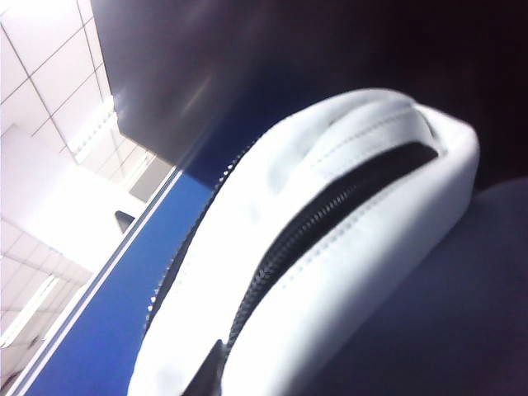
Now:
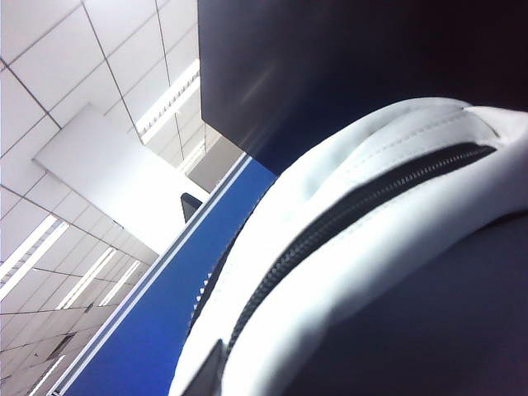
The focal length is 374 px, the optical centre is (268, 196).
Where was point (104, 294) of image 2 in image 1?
[48, 326]
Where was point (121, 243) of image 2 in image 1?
[62, 271]
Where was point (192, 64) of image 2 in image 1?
hidden
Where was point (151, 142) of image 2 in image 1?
[86, 160]
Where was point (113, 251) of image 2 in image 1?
[54, 280]
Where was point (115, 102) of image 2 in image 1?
[43, 122]
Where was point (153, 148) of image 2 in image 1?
[89, 167]
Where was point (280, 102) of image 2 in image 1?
[193, 112]
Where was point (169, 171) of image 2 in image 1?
[108, 189]
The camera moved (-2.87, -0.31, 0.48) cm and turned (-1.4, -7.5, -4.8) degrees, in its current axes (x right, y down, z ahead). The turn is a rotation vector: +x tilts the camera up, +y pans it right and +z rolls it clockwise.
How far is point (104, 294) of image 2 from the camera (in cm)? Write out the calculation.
In image 1: (48, 326)
Lens distortion: small
With the camera's turn undone = (48, 326) rotated by (1.4, 7.5, 4.8) degrees = (102, 292)
Shift in x = 102 − 104 = -2 px, too small to triangulate
Depth by eye ≈ 481.2 cm
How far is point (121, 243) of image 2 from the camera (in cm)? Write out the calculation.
In image 1: (62, 271)
Lens distortion: small
With the camera's turn undone = (62, 271) rotated by (1.4, 7.5, 4.8) degrees = (118, 243)
Shift in x = 118 − 121 = -3 px, too small to triangulate
Depth by eye ≈ 436.1 cm
